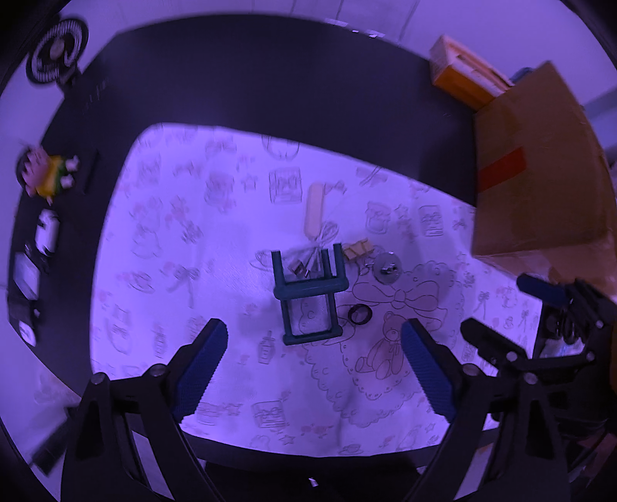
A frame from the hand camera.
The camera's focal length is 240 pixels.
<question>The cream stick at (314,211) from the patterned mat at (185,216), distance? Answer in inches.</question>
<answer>around 6 inches</answer>
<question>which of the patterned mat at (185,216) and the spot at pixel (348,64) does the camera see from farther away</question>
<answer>the spot at pixel (348,64)</answer>
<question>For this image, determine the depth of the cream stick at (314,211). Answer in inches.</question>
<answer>around 10 inches</answer>
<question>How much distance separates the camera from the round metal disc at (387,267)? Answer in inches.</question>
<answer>around 11 inches</answer>
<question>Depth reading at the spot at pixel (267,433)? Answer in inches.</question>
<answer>around 9 inches</answer>
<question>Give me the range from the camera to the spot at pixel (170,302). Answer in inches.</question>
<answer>around 9 inches</answer>
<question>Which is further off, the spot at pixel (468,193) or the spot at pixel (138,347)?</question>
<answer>the spot at pixel (468,193)</answer>
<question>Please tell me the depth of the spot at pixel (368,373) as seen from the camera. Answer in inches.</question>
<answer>around 10 inches</answer>
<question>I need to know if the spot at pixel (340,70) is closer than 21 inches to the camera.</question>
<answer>yep</answer>
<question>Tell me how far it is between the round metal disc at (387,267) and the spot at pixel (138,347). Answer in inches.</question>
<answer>around 13 inches</answer>
